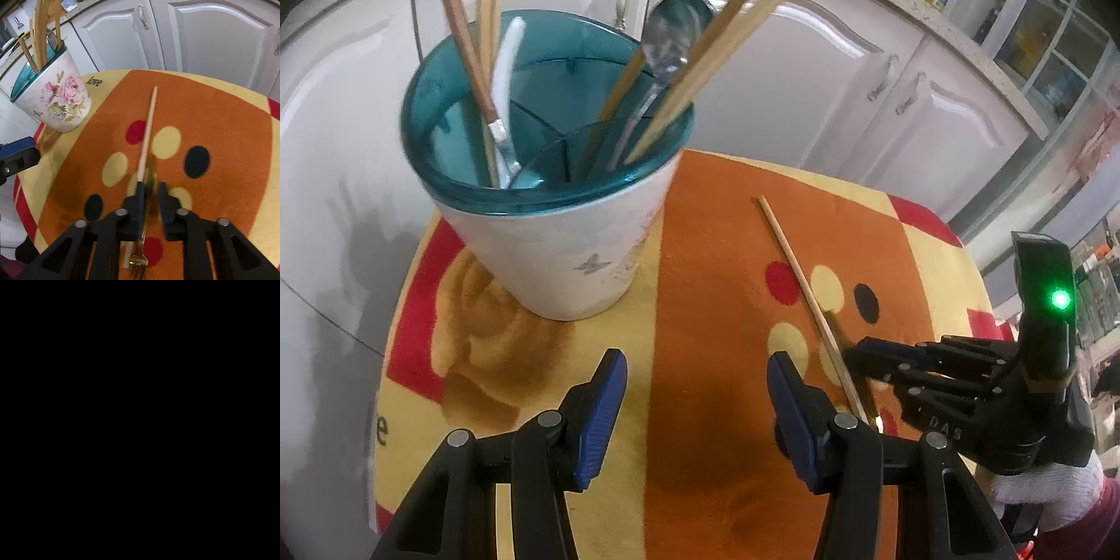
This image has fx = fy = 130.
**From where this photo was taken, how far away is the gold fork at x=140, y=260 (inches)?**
about 3.6 in

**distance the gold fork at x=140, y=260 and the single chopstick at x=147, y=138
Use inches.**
about 5.4 in

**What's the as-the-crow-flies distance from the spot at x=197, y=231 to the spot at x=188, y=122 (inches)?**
about 4.9 in

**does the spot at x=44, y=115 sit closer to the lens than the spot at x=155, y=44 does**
yes

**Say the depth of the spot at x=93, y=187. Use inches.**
about 5.8 in

